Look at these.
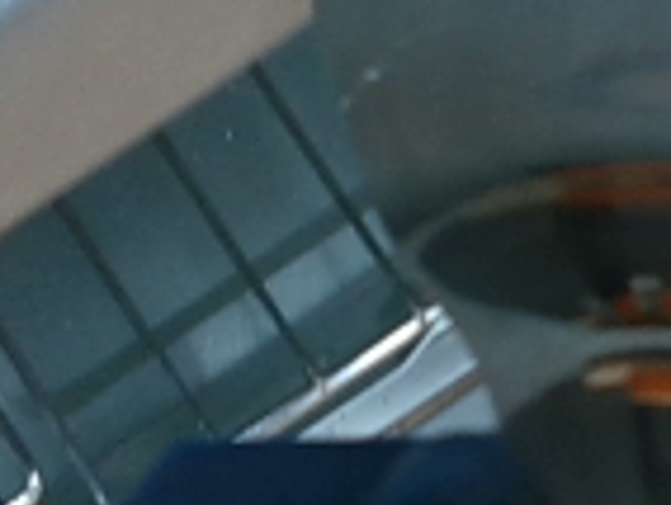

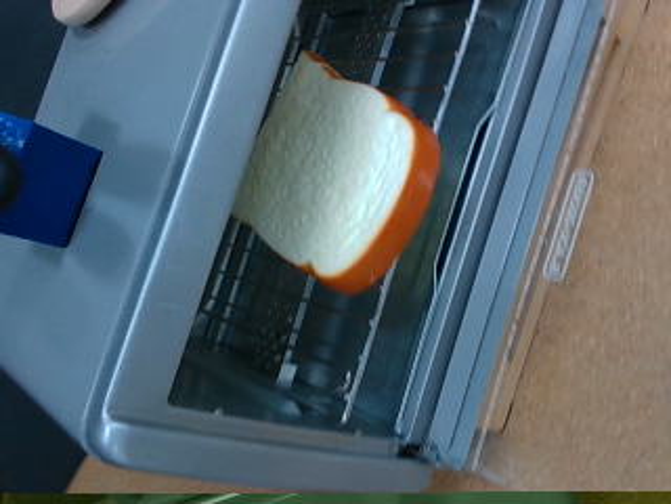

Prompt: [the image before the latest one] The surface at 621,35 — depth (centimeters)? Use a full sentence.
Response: The distance from the camera to the surface at 621,35 is 10.3 cm.

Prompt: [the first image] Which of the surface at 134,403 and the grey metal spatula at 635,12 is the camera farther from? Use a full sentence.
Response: Of the surface at 134,403 and the grey metal spatula at 635,12, the one sitting further away is the surface at 134,403.

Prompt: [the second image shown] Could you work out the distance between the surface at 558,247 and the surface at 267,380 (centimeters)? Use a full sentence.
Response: The surface at 267,380 lies at a distance from the surface at 558,247 of about 18.3 cm.

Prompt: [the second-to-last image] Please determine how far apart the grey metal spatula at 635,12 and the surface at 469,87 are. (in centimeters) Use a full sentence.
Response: Taking depth into account, the grey metal spatula at 635,12 and the surface at 469,87 are 1.3 cm apart.

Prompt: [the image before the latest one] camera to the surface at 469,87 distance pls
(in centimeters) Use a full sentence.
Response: Along the camera's viewing axis, the surface at 469,87 is 10.4 cm out.

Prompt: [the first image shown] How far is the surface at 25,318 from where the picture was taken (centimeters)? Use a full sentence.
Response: The z-distance from the camera to the surface at 25,318 is 23.0 cm.

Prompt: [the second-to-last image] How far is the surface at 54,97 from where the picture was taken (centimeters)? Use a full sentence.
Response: The camera is separated from the surface at 54,97 by 12.5 cm.

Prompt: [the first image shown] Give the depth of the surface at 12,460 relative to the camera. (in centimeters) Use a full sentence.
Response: The photo places the surface at 12,460 at a depth of 23.5 cm.

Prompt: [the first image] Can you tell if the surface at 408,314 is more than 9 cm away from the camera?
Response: yes

